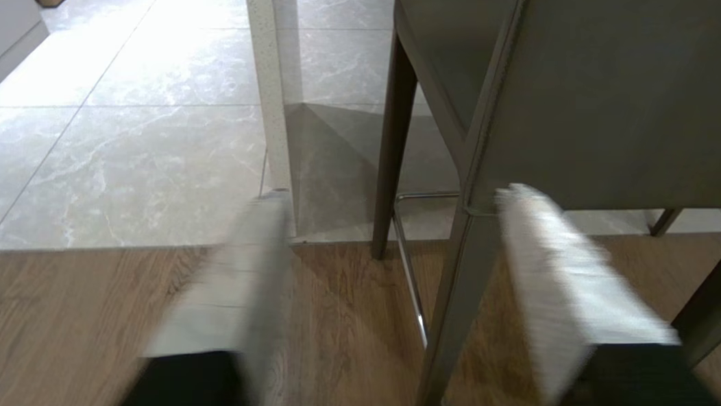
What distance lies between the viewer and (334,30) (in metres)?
1.771

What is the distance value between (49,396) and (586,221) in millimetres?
1172

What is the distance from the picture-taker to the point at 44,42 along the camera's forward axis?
1.635 metres

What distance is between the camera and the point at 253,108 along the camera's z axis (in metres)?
1.377

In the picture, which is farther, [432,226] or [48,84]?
[48,84]

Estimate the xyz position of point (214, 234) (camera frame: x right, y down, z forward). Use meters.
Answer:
(-0.329, 0.072, 0.997)

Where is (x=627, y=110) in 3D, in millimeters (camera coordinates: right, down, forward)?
(174, -60, 290)

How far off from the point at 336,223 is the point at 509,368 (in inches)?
18.85

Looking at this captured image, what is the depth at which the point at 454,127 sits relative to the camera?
0.389m

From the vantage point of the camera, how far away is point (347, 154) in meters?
1.219

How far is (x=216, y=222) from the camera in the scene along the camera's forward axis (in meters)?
1.016

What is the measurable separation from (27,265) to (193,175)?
40.8 centimetres

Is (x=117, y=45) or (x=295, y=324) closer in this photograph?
(x=295, y=324)

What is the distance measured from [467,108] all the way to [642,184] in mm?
153

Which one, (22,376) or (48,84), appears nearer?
(22,376)

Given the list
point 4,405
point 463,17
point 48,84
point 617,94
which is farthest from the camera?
point 48,84

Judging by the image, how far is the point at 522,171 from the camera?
318 millimetres

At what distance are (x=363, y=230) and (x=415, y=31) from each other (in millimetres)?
562

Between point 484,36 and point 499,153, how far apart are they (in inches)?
10.47

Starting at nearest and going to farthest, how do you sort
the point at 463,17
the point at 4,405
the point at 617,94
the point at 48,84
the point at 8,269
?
the point at 617,94, the point at 463,17, the point at 4,405, the point at 8,269, the point at 48,84

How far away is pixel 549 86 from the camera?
0.272 m

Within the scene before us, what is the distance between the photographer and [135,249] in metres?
0.947

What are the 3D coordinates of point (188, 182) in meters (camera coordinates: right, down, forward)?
(-0.431, -0.052, 1.112)
